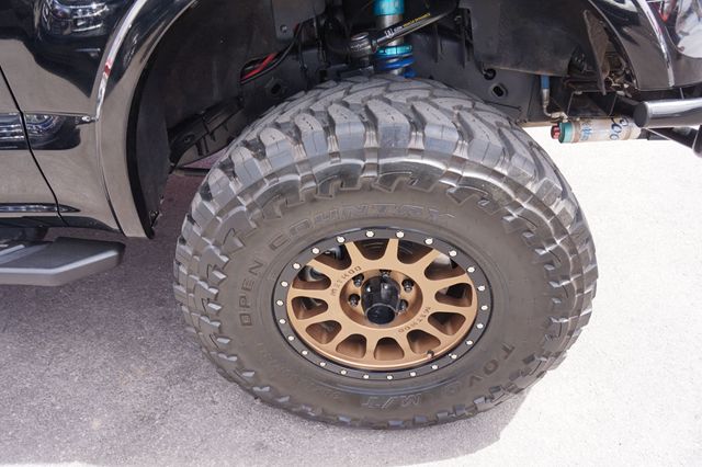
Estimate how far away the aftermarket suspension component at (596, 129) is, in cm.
131.0
